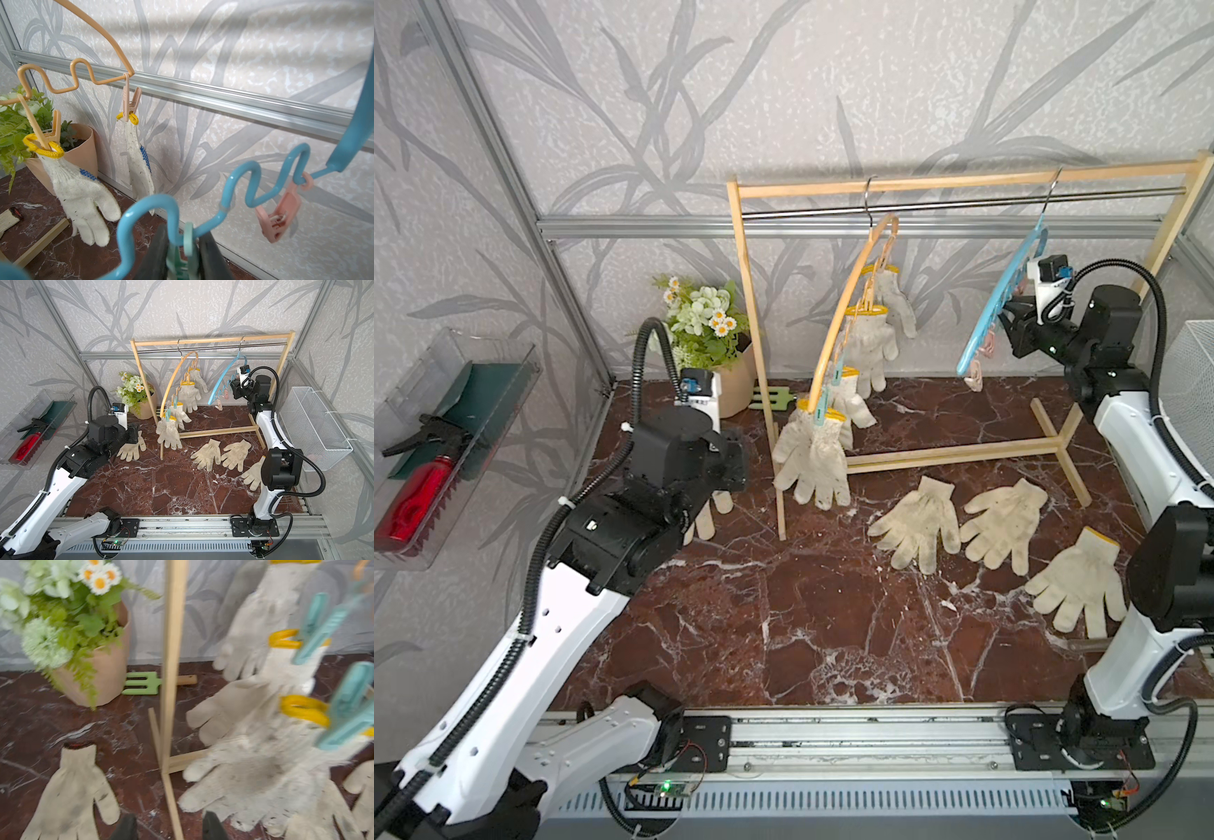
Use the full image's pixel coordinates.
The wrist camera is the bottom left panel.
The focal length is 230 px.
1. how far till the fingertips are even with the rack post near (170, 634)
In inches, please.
around 5.7 inches
